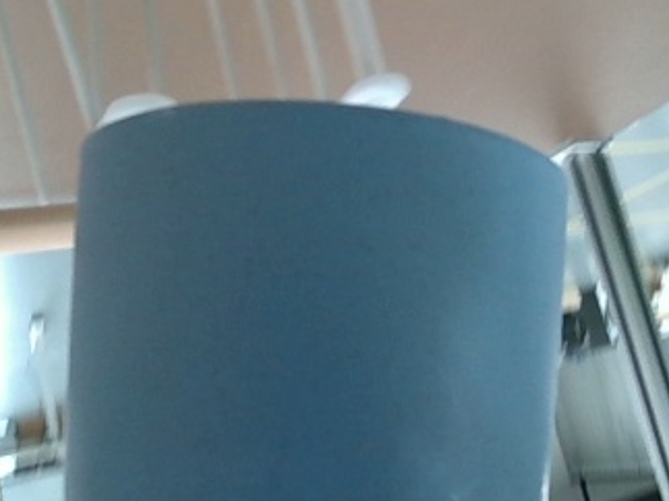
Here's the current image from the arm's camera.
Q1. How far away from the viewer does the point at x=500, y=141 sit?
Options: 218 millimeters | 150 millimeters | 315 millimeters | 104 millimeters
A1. 104 millimeters

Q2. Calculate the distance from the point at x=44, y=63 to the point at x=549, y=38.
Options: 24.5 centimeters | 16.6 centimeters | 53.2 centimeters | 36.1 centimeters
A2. 36.1 centimeters

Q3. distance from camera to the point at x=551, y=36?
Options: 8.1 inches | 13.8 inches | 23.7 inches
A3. 23.7 inches

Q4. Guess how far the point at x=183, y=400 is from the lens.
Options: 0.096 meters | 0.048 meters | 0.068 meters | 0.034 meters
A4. 0.096 meters

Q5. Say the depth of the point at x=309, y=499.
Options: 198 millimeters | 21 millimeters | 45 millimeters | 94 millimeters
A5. 94 millimeters

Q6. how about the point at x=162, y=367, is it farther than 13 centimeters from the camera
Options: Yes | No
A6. No

